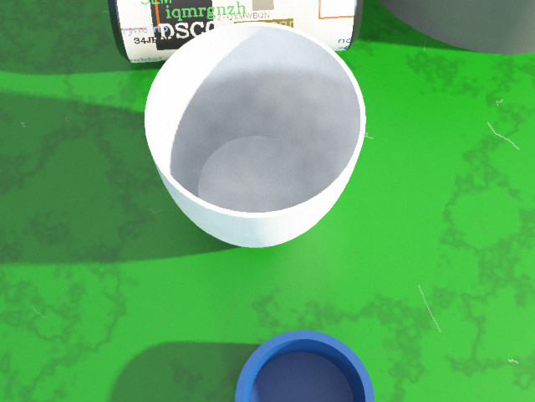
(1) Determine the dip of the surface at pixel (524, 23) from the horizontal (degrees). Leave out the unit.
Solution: 86
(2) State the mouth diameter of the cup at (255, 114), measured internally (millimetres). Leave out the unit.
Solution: 84
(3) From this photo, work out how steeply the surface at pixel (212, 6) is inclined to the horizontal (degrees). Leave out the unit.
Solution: 49
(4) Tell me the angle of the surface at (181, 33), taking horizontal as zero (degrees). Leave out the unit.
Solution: 71
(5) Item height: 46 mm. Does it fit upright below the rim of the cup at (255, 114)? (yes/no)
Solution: yes
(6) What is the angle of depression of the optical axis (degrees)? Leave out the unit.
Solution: 68
